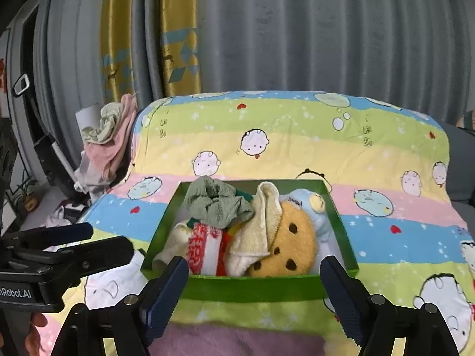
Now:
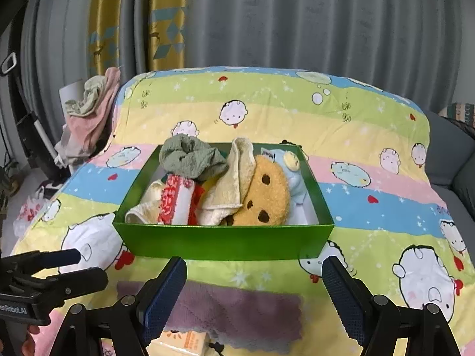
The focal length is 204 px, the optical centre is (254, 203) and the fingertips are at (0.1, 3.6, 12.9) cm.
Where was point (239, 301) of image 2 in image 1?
[266, 342]
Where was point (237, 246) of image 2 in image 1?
[265, 293]
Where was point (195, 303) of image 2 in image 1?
[225, 346]
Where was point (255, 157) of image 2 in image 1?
[281, 204]
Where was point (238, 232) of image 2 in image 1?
[266, 282]
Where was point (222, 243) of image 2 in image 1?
[251, 290]
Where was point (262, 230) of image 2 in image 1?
[290, 280]
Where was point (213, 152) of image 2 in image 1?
[239, 201]
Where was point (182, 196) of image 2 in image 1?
[209, 246]
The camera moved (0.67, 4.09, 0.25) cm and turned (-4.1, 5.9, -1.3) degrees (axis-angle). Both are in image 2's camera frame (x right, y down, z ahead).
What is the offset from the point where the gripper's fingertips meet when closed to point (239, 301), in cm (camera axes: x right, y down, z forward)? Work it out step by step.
In image 1: (266, 342)
Lens distortion: too large to triangulate
Depth ≈ 20.9 cm
Right of the camera ≈ -1.8 cm
Down from the camera ≈ 10.9 cm
From the fingertips = (right, down, depth) - fingertips = (-1.8, 10.9, 20.9) - (0.1, 3.6, 12.9) = (-1.9, 7.3, 8.0) cm
Between the fingers? no
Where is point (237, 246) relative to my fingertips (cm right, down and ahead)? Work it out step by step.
In image 1: (265, 293)
Lens distortion: too large to triangulate
Depth ≈ 23.8 cm
Right of the camera = (x - centre x) * depth / focal length = (237 - 254) * 23.8 / 204 = -2.0 cm
Down from the camera = (y - centre y) * depth / focal length = (246 - 203) * 23.8 / 204 = 5.0 cm
From the fingertips = (right, down, depth) - fingertips = (-2.0, 5.0, 23.8) - (0.1, 3.6, 12.9) = (-2.1, 1.4, 10.9) cm
Between the fingers? no
